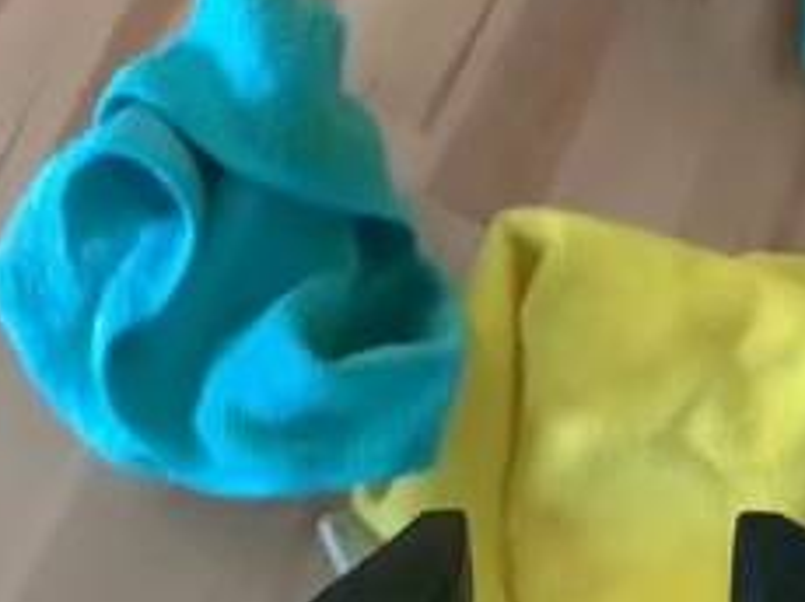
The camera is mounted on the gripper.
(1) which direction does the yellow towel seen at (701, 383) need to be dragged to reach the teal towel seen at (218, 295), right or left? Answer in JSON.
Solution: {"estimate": "left"}
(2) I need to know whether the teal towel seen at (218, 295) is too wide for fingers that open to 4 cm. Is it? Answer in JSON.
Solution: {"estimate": true}
